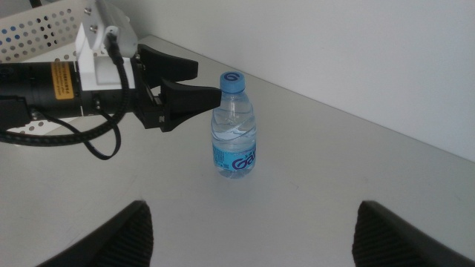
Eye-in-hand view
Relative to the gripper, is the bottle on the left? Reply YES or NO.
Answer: YES.
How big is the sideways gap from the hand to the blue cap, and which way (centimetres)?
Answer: left 1.5
